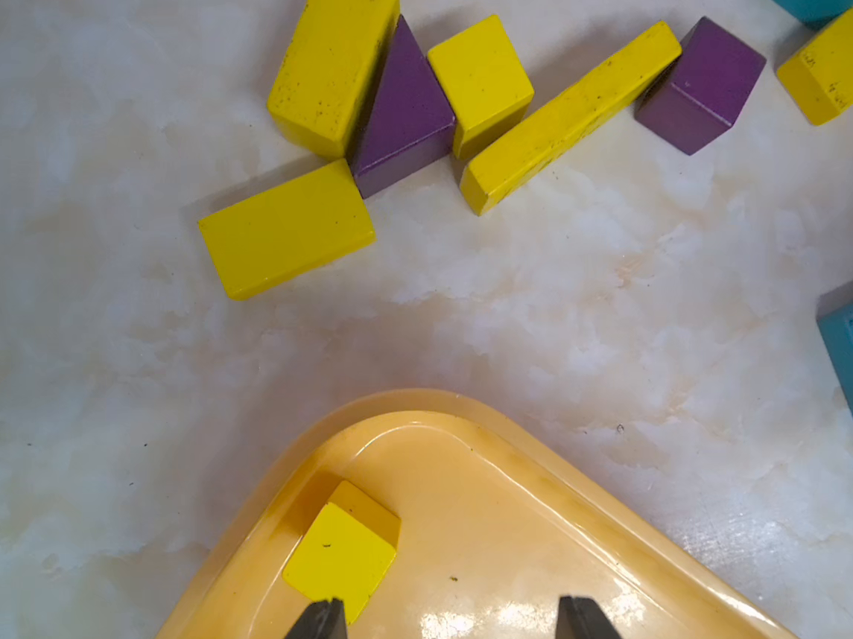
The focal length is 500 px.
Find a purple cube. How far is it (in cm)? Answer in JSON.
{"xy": [690, 109], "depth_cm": 19.1}
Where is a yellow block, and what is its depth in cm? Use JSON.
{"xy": [353, 3], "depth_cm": 17.6}
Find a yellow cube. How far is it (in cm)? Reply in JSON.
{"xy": [477, 65], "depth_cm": 17.9}
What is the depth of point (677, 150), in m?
0.215
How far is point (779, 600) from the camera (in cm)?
21.8
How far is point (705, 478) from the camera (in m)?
0.216
